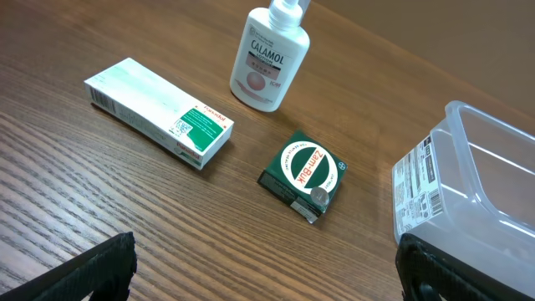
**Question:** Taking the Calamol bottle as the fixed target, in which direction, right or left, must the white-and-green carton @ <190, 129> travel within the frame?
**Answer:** Right

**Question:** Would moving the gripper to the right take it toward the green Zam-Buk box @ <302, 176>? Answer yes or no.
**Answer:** Yes

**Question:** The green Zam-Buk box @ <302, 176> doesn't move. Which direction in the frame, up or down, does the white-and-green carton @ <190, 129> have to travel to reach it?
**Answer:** Down

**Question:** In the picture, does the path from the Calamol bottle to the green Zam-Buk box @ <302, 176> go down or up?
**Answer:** Down

